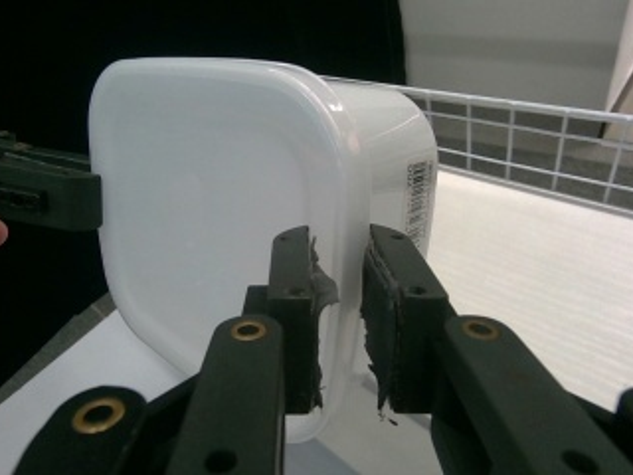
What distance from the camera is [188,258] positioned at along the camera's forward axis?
0.177 m

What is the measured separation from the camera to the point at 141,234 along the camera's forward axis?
0.621 ft

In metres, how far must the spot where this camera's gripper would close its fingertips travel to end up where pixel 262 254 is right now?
0.047

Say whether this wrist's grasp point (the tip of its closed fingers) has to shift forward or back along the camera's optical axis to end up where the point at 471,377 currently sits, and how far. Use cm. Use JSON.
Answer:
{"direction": "back", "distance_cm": 5.4}

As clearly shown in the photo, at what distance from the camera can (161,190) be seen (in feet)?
0.569

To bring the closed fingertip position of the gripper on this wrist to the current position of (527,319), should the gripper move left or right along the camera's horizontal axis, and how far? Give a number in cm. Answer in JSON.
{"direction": "right", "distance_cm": 9.1}

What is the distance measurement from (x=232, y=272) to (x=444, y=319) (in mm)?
106

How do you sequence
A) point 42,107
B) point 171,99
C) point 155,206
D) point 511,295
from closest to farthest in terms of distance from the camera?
1. point 171,99
2. point 155,206
3. point 511,295
4. point 42,107

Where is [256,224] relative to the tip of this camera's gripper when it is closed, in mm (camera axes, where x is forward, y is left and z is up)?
(36, 26, 13)

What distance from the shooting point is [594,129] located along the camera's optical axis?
1632mm

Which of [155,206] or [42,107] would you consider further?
[42,107]

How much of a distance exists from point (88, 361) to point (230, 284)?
424 mm

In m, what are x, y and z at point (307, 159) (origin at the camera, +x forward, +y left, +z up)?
(0.113, 0.002, 0.020)

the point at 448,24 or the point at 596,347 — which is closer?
the point at 596,347

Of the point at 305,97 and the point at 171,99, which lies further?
the point at 171,99

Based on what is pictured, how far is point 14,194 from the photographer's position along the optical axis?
0.156 m

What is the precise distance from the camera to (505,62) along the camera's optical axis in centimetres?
164.8

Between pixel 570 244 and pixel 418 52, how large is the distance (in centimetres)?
181.0

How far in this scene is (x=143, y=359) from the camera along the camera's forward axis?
18.92 inches

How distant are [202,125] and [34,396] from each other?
485 millimetres

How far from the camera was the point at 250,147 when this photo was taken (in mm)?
132

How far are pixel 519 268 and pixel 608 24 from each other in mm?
1592

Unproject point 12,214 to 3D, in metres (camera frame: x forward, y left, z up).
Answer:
(0.162, 0.118, 0.009)

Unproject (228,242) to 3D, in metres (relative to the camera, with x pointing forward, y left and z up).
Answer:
(0.162, 0.034, -0.002)

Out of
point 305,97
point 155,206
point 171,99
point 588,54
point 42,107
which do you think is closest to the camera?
point 305,97

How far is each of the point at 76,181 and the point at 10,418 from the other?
0.443m

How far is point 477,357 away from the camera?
0.202ft
